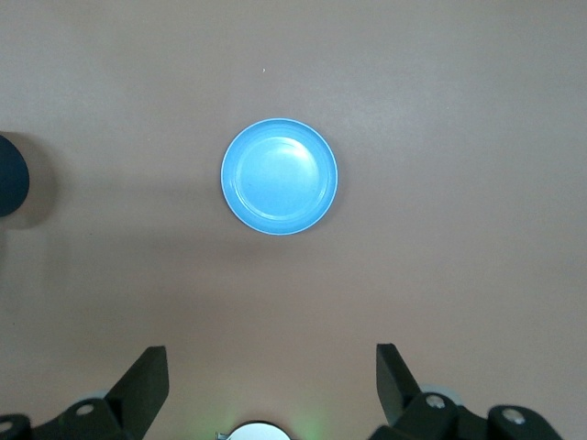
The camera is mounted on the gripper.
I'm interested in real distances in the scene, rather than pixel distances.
range pixel (x=421, y=208) to pixel (x=297, y=192) ... 0.218 m.
Euclidean distance pixel (x=556, y=53) to pixel (x=225, y=358) ... 0.782 m.
distance camera to pixel (x=225, y=358) ... 0.690 m.
estimated 3D distance, pixel (x=262, y=258) to pixel (x=492, y=324) ... 0.446 m.
